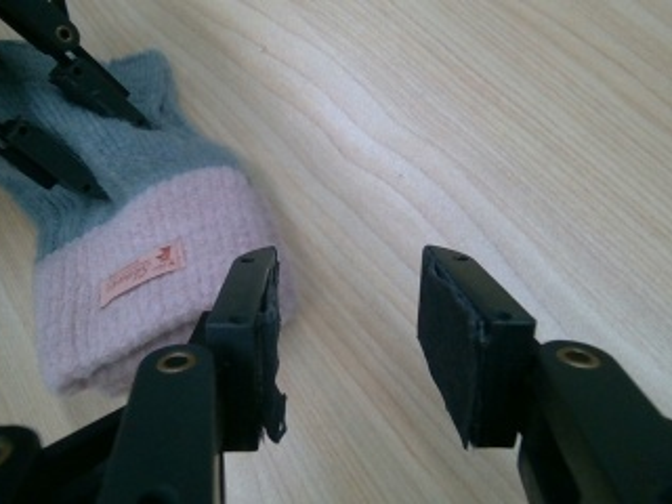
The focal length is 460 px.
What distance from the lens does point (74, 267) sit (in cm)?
16.1

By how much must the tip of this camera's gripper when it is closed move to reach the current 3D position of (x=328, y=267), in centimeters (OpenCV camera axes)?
(-0.6, 0.0, 6.5)

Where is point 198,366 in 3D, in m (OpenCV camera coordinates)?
(-0.020, 0.017, 0.065)

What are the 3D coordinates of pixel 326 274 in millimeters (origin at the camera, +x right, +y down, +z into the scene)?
(-4, 9, 177)

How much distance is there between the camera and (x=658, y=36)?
20.7cm

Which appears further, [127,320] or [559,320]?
[559,320]

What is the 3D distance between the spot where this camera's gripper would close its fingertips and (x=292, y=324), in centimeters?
6.5

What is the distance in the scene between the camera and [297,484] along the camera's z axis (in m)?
0.15

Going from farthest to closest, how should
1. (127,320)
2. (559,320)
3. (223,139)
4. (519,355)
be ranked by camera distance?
(223,139)
(559,320)
(127,320)
(519,355)

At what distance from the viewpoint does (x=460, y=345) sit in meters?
0.08

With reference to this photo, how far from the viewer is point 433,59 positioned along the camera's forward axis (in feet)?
0.68

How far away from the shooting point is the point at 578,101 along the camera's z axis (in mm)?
198

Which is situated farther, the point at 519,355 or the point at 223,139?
the point at 223,139

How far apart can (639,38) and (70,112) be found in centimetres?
24.3

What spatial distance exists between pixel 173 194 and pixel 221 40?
0.10 m

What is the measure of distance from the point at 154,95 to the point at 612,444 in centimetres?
20.6

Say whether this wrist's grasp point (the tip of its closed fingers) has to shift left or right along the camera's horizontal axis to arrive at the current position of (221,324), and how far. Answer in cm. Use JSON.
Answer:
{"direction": "left", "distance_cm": 2.1}

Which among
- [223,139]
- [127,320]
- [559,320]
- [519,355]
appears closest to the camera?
[519,355]

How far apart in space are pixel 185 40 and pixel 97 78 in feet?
0.23

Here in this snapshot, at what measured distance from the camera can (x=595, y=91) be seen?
0.20m

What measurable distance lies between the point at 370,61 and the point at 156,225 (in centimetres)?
12.2

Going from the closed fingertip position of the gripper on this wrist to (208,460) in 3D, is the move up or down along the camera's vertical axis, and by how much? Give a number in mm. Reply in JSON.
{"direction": "down", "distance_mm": 17}

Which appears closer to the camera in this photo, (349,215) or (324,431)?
(324,431)

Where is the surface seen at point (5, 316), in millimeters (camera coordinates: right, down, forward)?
(-133, 26, 176)

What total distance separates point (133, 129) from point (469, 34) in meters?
0.15

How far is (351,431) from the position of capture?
0.520 ft

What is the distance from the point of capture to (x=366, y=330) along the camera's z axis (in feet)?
0.56
